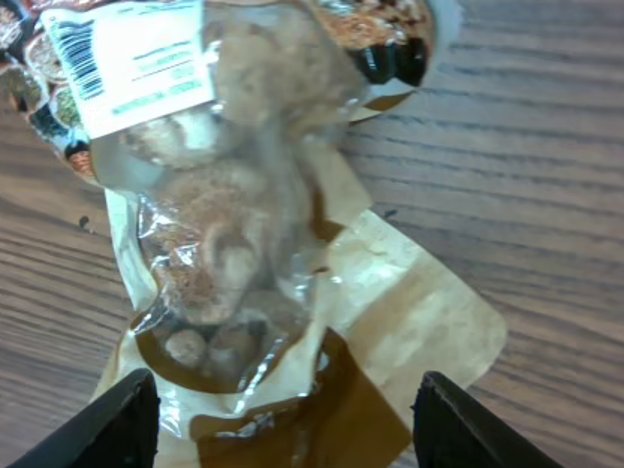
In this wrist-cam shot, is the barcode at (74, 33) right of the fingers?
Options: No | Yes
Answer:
No
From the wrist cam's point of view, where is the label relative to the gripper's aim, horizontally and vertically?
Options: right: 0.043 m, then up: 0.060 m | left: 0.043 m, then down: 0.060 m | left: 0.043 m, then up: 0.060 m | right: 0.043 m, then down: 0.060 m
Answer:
left: 0.043 m, then up: 0.060 m
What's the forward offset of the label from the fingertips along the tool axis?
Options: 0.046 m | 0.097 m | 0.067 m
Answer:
0.067 m
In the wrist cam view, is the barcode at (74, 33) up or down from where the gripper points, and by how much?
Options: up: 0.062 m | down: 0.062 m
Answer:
up: 0.062 m
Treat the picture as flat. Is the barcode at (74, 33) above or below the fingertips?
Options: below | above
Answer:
above
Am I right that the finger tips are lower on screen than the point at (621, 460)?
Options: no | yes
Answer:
no
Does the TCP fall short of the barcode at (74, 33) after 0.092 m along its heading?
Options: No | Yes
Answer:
No
